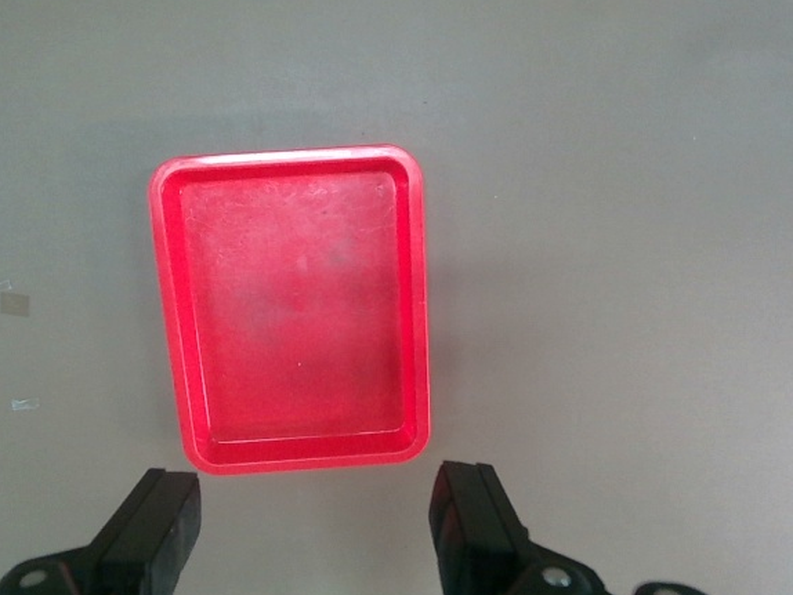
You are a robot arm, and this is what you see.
To fit around the red tray, the fingers should spread twenty-six centimetres.
